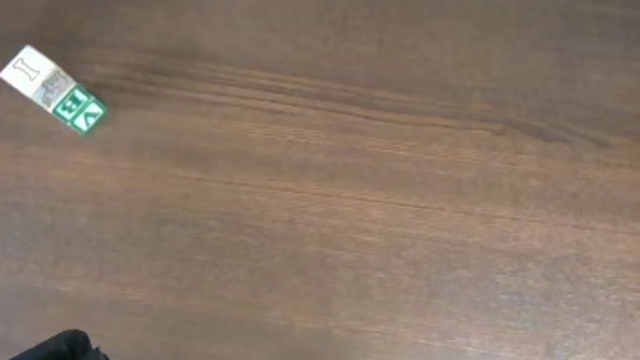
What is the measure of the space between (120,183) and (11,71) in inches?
4.78

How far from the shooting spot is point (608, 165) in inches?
19.36

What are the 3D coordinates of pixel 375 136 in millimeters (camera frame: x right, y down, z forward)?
(49, -38, 510)

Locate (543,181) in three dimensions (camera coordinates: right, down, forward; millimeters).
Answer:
(194, 2, 492)

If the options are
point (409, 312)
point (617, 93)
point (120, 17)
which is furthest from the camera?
point (120, 17)

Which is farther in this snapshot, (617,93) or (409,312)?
(617,93)

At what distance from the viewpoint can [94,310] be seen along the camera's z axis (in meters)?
0.488

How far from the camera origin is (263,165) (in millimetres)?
509

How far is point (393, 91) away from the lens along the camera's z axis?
1.701ft

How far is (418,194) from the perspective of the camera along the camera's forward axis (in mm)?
496

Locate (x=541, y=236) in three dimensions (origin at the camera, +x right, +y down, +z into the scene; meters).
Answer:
(0.187, 0.047, 0.481)

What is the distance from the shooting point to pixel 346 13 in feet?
1.772

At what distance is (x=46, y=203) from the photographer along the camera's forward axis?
51.2 centimetres

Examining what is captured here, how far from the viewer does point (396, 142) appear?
1.664ft

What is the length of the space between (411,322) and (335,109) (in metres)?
0.192

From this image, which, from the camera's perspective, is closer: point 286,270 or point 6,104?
point 286,270

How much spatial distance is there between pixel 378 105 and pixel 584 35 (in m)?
0.207

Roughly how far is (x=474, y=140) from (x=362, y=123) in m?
0.099

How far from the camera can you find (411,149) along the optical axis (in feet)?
1.658

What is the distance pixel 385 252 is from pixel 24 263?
293 millimetres

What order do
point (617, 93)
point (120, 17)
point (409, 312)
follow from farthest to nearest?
point (120, 17) > point (617, 93) > point (409, 312)

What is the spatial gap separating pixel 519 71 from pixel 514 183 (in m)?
0.106

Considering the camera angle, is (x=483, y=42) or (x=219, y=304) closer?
(x=219, y=304)
